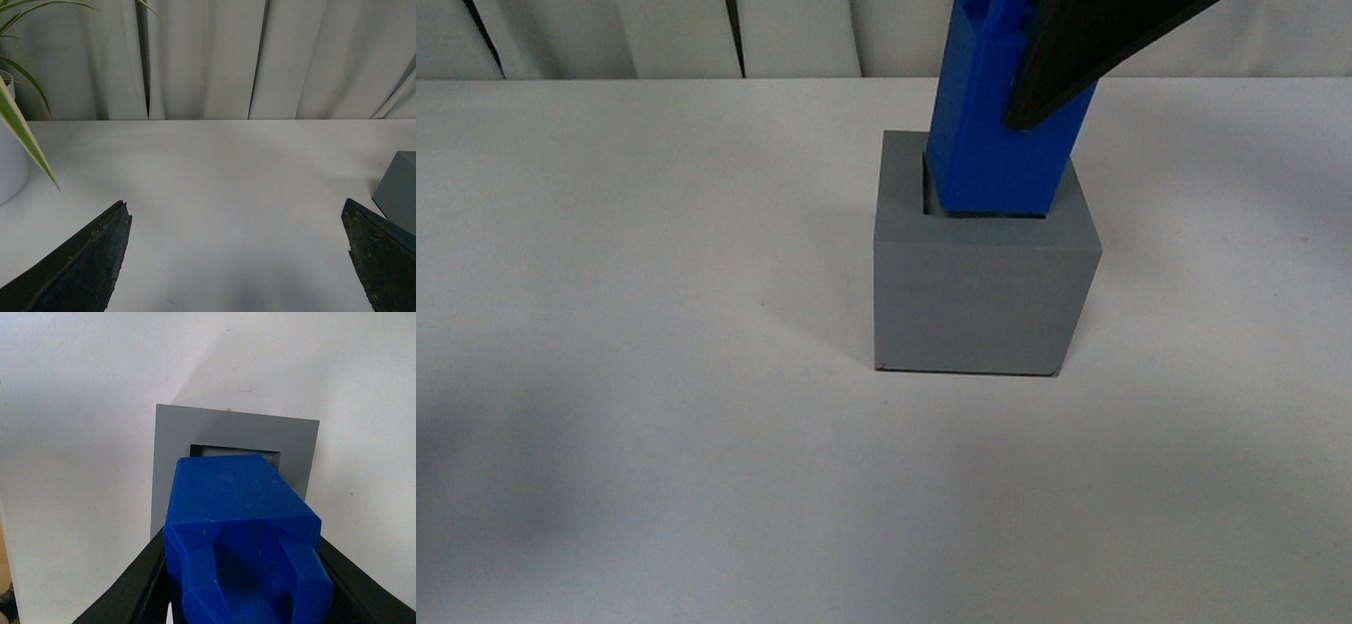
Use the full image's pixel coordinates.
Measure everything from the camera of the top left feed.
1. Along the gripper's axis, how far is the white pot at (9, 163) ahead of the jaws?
19.7 centimeters along the approach axis.
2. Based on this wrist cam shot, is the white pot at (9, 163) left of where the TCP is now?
yes
